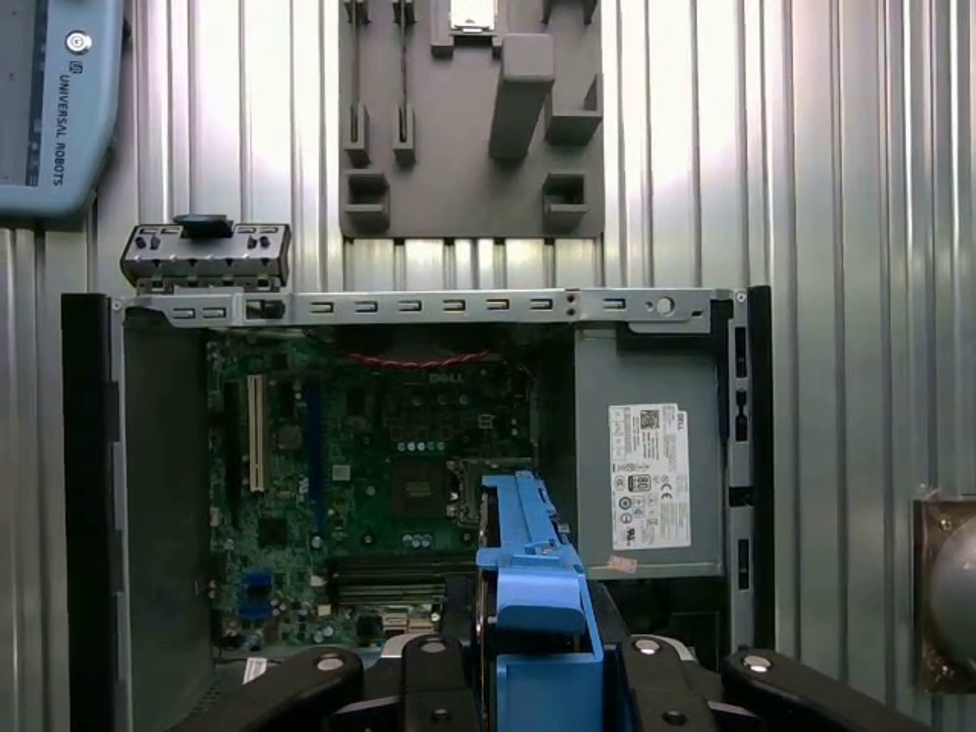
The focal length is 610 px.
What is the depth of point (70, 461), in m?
0.295
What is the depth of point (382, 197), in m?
0.453
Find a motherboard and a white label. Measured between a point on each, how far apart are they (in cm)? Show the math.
Motherboard: at (351, 458), depth ≈ 45.6 cm
White label: at (648, 433), depth ≈ 32.3 cm
Difference across the image ≈ 19.2 cm
Depth difference = 45.6 − 32.3 = 13.3 cm
Distance = √(difference across the image² + depth difference²) = √(19.2² + 13.3²) = 23.4 cm
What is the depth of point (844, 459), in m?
0.488
